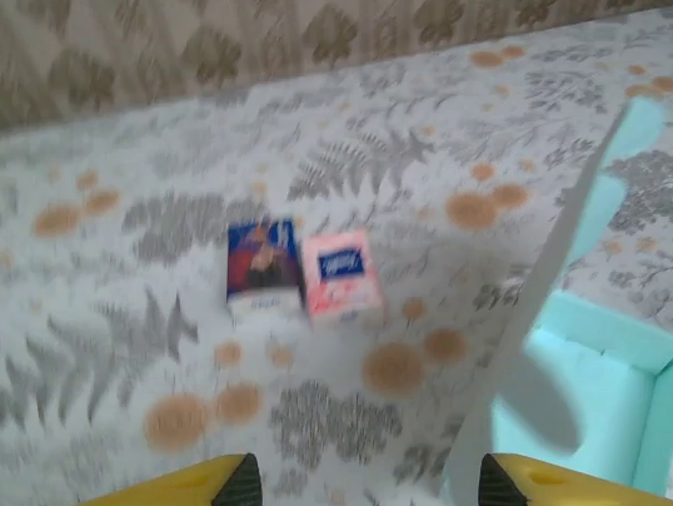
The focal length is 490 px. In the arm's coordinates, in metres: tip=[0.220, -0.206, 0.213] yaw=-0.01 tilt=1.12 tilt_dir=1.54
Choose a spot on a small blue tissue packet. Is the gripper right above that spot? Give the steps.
Small blue tissue packet: pixel (263, 274)
Spot straight below the gripper: below the image
Offset right in the image ≈ -0.066 m
Offset up in the image ≈ 0.200 m
Image right, in the arm's axes = (cos(yaw), sin(yaw)) = (cos(-0.01), sin(-0.01)) = (1.000, -0.010)
Image up, in the arm's axes = (-sin(yaw), cos(yaw)) = (0.010, 1.000)
Move = offset right × image right + offset up × image up = -0.066 × (1.000, -0.010) + 0.200 × (0.010, 1.000) = (-0.064, 0.201) m
New position = tip + move = (0.220, -0.206) + (-0.064, 0.201) = (0.156, -0.005) m
Distance to move = √((-0.064)² + 0.201²) = 0.211 m
Lined up (within 0.02 m)? 0.211 ≥ 0.02, so no
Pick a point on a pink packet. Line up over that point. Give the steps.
Pink packet: pixel (340, 277)
Spot straight below the gripper: below the image
Offset right in the image ≈ -0.010 m
Offset up in the image ≈ 0.197 m
Image right, in the arm's axes = (cos(yaw), sin(yaw)) = (cos(-0.01), sin(-0.01)) = (1.000, -0.010)
Image up, in the arm's axes = (-sin(yaw), cos(yaw)) = (0.010, 1.000)
Move = offset right × image right + offset up × image up = -0.010 × (1.000, -0.010) + 0.197 × (0.010, 1.000) = (-0.008, 0.197) m
New position = tip + move = (0.220, -0.206) + (-0.008, 0.197) = (0.212, -0.009) m
Distance to move = √((-0.008)² + 0.197²) = 0.197 m
Lined up already (within 0.02 m)? 0.197 ≥ 0.02, so no
